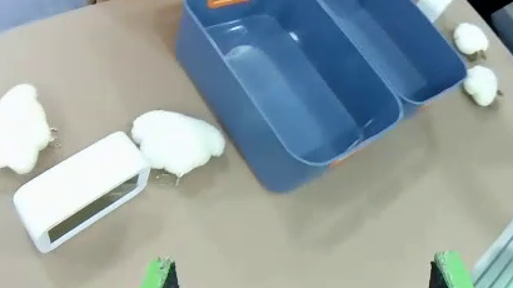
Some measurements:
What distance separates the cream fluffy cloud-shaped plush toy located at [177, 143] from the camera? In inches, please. It's about 19.0in away.
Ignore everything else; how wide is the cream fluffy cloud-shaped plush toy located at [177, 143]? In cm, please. About 6.6cm.
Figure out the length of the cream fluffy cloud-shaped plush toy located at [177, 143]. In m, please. Around 0.105m, longest side.
